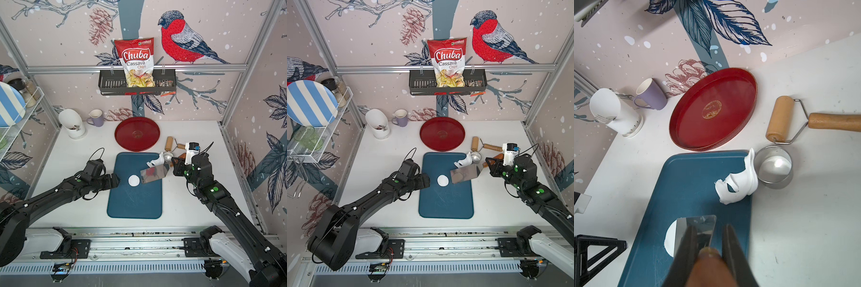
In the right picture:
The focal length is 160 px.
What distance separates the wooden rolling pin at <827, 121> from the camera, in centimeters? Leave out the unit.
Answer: 30.1
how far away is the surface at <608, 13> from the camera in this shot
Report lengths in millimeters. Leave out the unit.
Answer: 477
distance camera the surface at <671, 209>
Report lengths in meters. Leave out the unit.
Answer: 0.380
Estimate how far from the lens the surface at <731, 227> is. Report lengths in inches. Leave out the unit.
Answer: 3.2
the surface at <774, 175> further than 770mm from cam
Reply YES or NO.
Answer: NO
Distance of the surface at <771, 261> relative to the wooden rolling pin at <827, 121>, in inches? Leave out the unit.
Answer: 9.5
